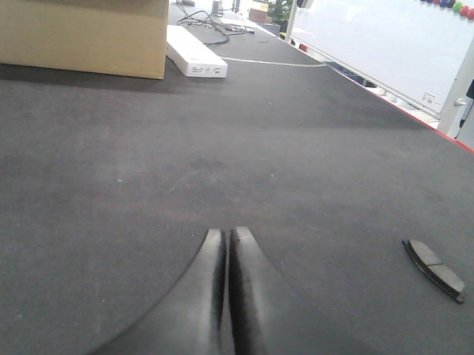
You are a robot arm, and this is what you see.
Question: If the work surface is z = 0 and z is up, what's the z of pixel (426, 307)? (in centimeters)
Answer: 0.0

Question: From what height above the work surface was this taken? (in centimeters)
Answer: 33.6

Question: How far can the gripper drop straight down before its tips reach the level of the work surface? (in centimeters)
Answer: 25.3

